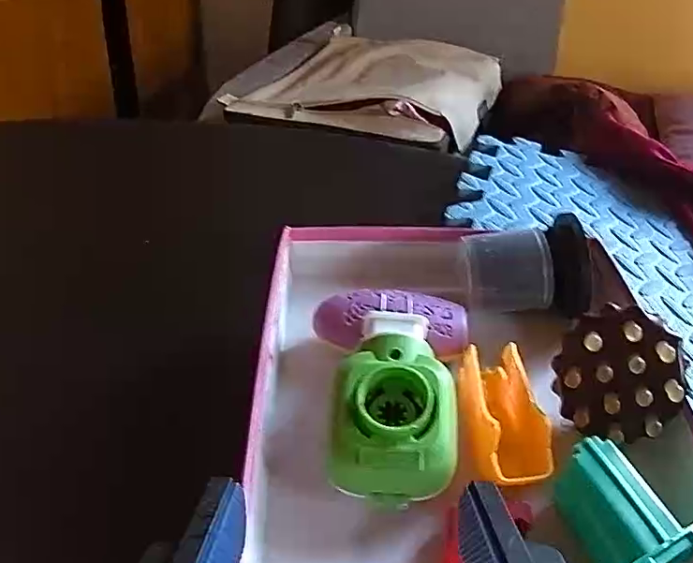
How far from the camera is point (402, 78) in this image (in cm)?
68.3

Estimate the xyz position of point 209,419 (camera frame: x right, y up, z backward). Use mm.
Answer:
(-67, -66, -270)

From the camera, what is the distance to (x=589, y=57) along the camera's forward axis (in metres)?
0.890

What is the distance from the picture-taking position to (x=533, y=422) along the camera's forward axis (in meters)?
0.220

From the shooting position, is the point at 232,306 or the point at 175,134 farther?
the point at 175,134

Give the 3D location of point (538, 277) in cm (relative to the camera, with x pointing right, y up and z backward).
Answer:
(9.7, 0.3, -28.3)

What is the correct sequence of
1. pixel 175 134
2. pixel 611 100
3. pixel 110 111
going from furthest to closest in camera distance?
pixel 110 111, pixel 611 100, pixel 175 134

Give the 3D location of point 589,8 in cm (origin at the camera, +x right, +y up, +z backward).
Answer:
(41.5, 48.3, -85.6)

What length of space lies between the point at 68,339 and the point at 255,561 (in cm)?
20.0

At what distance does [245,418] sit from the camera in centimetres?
27.0

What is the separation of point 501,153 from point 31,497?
0.441 meters

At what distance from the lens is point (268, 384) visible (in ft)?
0.817

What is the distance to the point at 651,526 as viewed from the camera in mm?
167

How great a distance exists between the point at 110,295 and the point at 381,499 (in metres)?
0.236

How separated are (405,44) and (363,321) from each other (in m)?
0.681

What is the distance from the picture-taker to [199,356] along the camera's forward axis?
306 millimetres

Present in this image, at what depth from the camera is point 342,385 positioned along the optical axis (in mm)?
216

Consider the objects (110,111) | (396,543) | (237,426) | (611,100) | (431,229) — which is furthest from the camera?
(110,111)

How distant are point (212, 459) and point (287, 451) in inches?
1.57

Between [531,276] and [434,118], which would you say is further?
[434,118]

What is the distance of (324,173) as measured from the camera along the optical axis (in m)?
0.476

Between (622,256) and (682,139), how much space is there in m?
0.541
